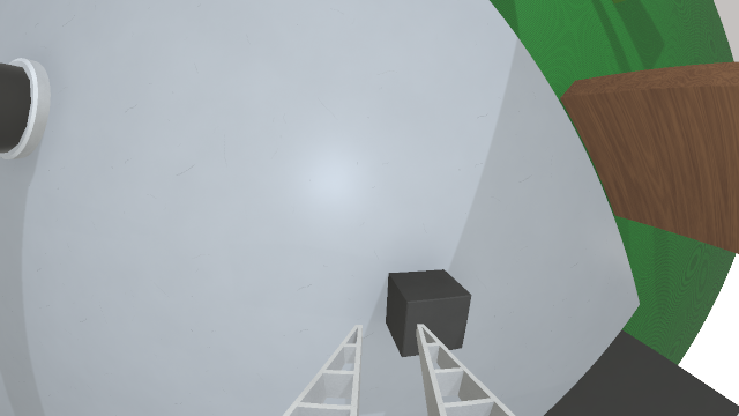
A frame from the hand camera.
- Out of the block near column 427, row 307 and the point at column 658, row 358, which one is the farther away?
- The point at column 658, row 358 is farther.
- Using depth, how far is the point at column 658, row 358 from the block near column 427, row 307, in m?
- Close to 0.570m.
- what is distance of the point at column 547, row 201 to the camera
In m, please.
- Estimated at 0.258m.
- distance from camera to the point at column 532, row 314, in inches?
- I'd estimate 11.1in.
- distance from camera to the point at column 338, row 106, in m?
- Somewhere near 0.210m.
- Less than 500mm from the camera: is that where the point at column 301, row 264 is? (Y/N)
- Y
